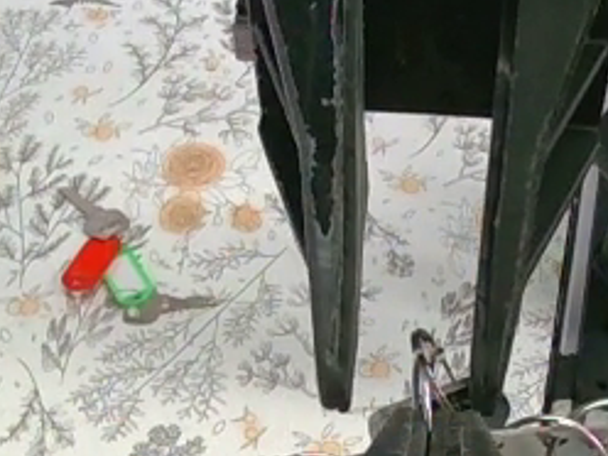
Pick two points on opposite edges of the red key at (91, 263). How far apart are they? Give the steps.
Real span ≈ 3.6 cm
Opposite edges: (74, 290), (108, 239)
Span in pixels = √((108 - 74)² + (290 - 239)²) = 61 px
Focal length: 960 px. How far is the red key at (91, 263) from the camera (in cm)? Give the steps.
Distance from the camera = focal length × real span / span in pixels = 960 × 3.6 / 61 = 56.7 cm
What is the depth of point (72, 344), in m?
0.53
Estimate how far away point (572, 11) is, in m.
0.14
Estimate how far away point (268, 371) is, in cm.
53.1
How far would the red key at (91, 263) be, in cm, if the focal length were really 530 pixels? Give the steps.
Distance from the camera = focal length × real span / span in pixels = 530 × 3.6 / 61 = 31.3 cm
